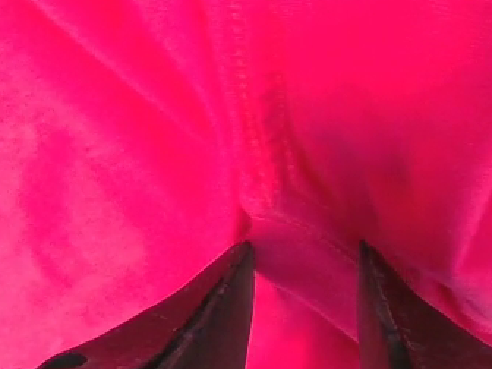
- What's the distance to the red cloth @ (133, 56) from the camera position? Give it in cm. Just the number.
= 12.6
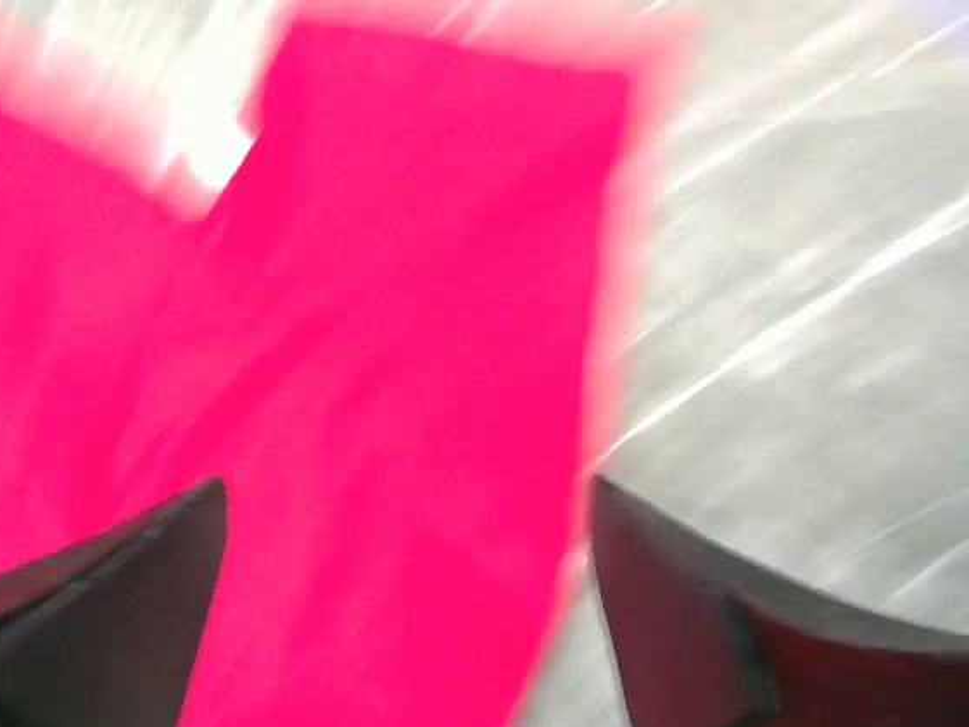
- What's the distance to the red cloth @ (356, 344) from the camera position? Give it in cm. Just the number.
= 30.0
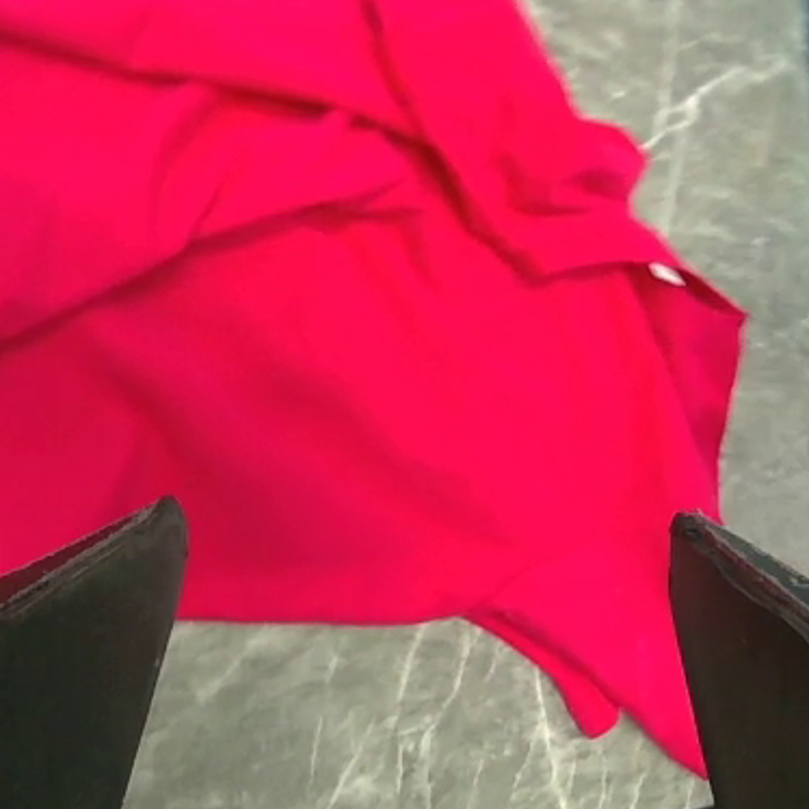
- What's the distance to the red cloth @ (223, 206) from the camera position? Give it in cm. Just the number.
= 31.2
